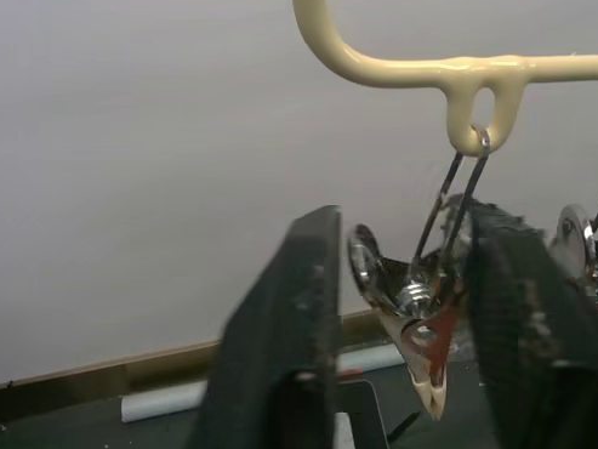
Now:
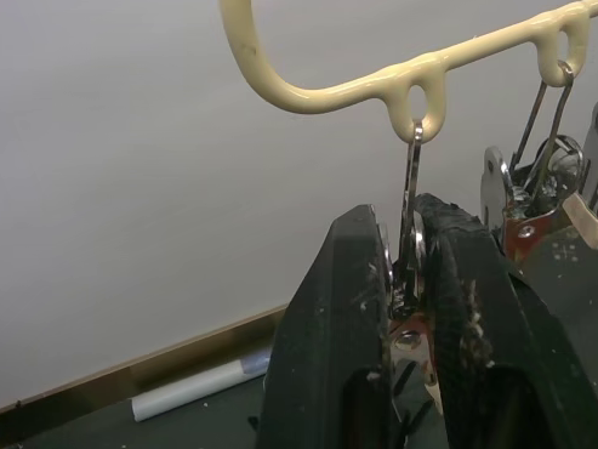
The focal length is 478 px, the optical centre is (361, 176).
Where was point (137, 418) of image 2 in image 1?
[125, 418]
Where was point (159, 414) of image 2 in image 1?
[148, 418]
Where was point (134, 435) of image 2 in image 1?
[118, 435]
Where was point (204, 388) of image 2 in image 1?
[197, 399]
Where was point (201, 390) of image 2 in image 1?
[194, 400]
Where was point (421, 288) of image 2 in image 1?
on the gripper
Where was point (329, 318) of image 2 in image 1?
on the gripper
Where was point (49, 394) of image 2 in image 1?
[41, 380]
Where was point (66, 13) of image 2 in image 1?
[127, 2]
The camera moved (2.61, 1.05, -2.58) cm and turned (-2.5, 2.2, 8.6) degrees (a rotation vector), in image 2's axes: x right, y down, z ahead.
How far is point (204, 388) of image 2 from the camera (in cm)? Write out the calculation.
Match in image 1: (197, 399)
Lens distortion: small
With the camera's turn undone = (197, 399) rotated by (2.5, -2.2, -8.6) degrees = (213, 400)
Shift in y = 400 - 388 = 12 px
Pixels from centre = 400 - 176 = 224 px
Depth = (focal length · move down - pixels from centre · move ahead) / shift = (478 · 1.05 - 224 · (-2.58)) / 12 = (501.9 - (-577.92)) / 12 = 1079.82 / 12 = 90.0 cm
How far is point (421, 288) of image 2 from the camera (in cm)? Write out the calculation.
Match in image 1: it moves with the camera, so can't triangulate
Depth ≈ 9.1 cm
